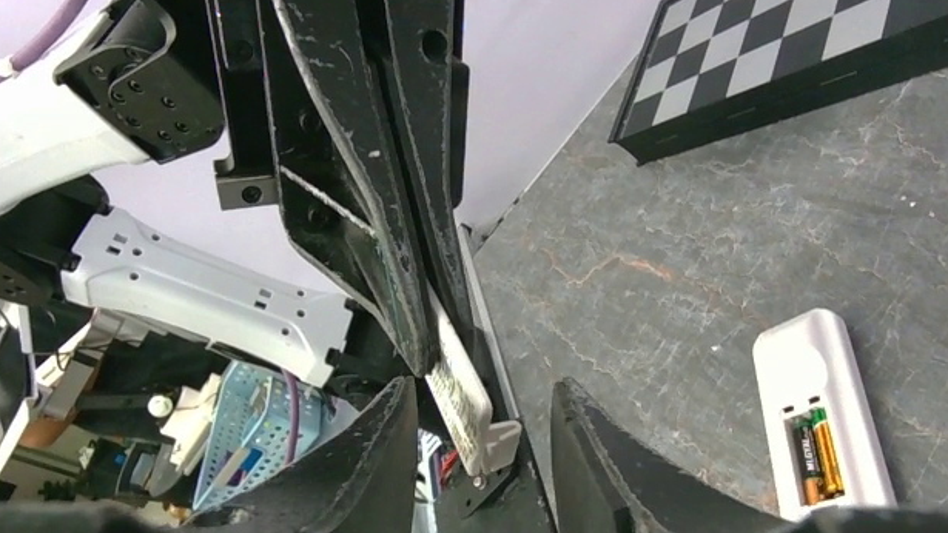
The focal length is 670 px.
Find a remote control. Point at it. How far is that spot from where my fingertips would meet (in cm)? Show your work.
Where the fingertips would meet: at (484, 388), depth ≈ 15.0 cm
Remote control: at (810, 361), depth ≈ 33.2 cm
Ahead = object depth - fingertip depth = 33.2 - 15.0 = 18.2 cm
Right of the fingertips ≈ 16.1 cm
Down from the fingertips ≈ 0.7 cm
Distance = √(ahead² + right² + down²) = √(18.2² + 16.1² + 0.7²) = 24.3 cm
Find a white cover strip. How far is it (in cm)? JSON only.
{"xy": [463, 381], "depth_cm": 14.9}
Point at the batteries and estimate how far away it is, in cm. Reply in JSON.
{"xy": [814, 458], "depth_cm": 31.0}
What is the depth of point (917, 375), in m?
0.306
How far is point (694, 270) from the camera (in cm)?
46.0
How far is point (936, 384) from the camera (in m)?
0.298
